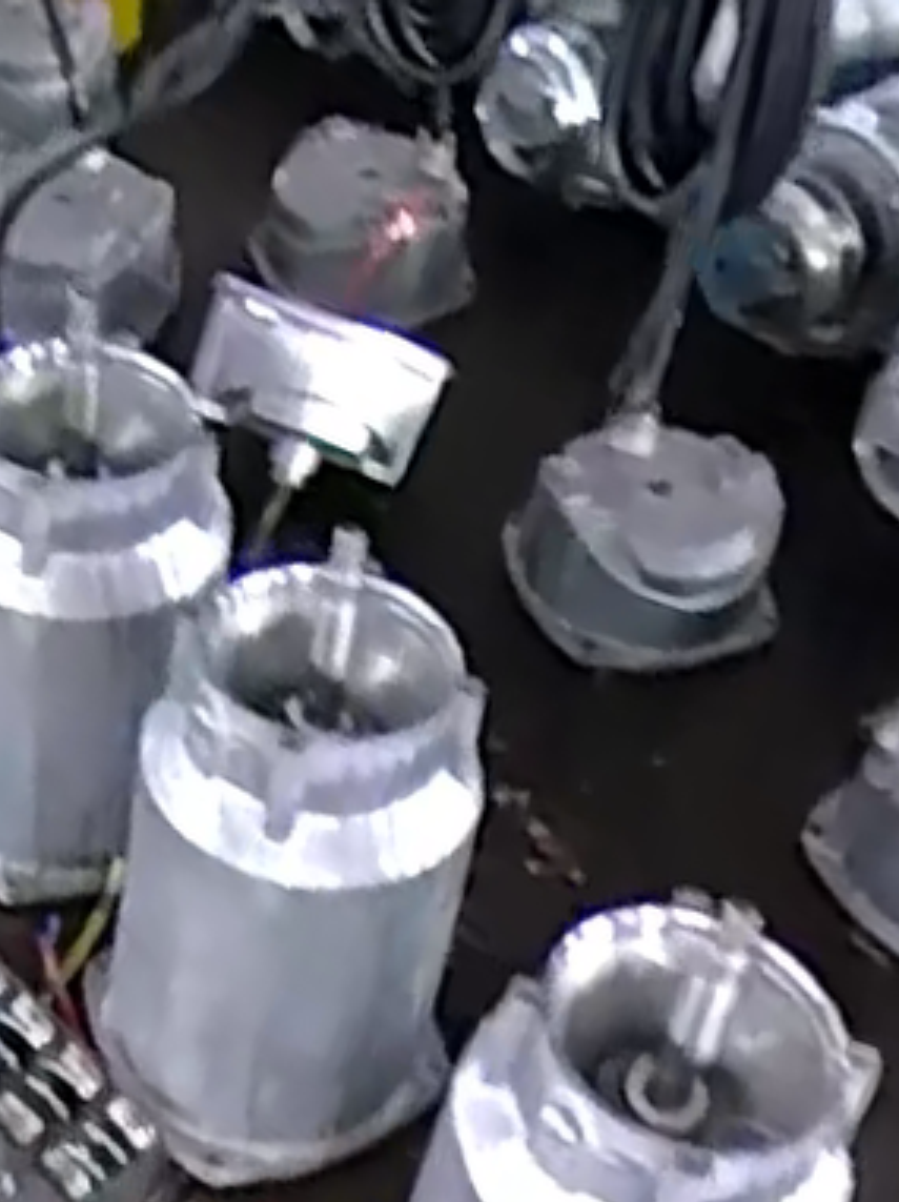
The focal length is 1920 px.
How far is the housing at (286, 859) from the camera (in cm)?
70.5
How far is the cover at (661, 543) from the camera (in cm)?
99.7
